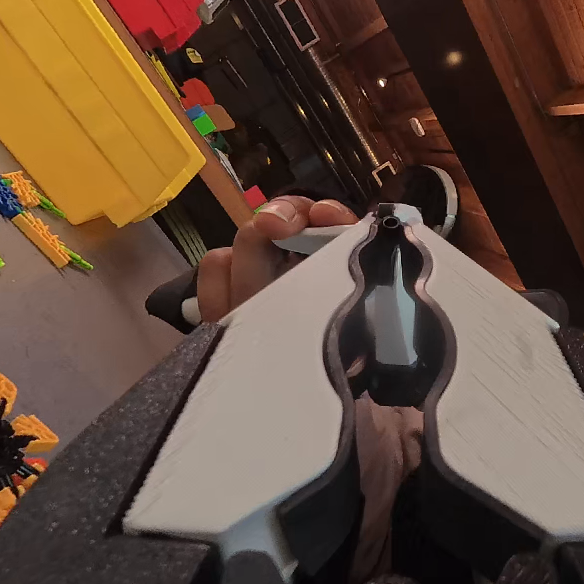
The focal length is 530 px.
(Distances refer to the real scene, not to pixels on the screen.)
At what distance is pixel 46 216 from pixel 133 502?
375mm

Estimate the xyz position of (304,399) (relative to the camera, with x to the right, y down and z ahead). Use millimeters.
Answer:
(3, 16, 83)

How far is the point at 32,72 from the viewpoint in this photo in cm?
40.8

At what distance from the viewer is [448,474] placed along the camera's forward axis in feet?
0.224

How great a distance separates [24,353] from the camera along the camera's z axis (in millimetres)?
269

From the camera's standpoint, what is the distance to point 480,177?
445.4 cm

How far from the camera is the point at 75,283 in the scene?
37.1 cm

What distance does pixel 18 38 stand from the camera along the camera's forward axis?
40.2 centimetres

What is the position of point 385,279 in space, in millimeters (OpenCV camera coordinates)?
(29, -3, 156)

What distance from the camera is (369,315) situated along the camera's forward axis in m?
0.181

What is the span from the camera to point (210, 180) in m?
0.731

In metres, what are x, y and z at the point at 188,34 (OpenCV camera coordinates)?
(-0.148, -0.399, 0.872)

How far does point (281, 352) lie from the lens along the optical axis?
0.093 meters
